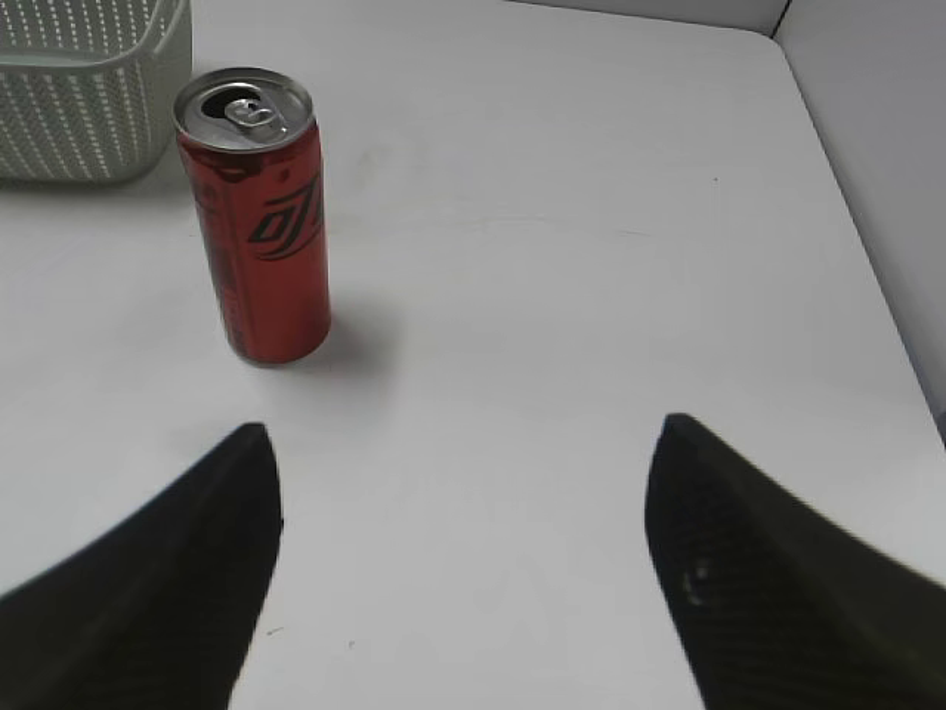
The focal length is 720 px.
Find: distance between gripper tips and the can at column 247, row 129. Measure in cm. ~20.7 centimeters
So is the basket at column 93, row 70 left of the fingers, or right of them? Left
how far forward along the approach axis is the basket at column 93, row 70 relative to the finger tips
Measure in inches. ~11.5 inches
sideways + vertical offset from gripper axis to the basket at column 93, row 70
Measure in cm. Left: 18.3 centimeters and up: 3.9 centimeters
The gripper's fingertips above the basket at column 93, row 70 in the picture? No
